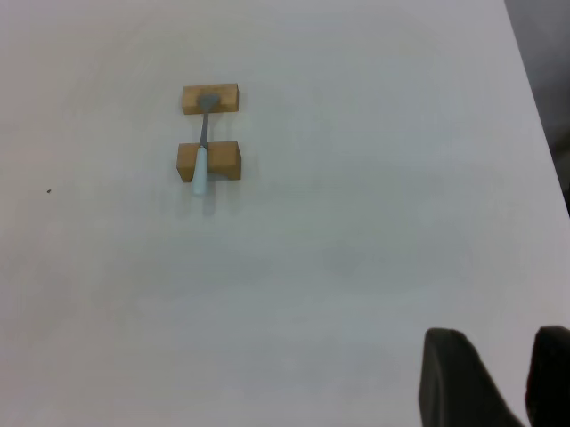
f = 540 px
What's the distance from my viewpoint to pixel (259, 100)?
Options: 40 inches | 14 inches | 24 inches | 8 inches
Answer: 24 inches
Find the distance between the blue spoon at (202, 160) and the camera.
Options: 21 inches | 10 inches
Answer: 21 inches
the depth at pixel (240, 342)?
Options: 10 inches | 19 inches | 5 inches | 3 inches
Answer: 19 inches
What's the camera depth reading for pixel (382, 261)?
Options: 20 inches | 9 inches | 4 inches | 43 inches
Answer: 20 inches
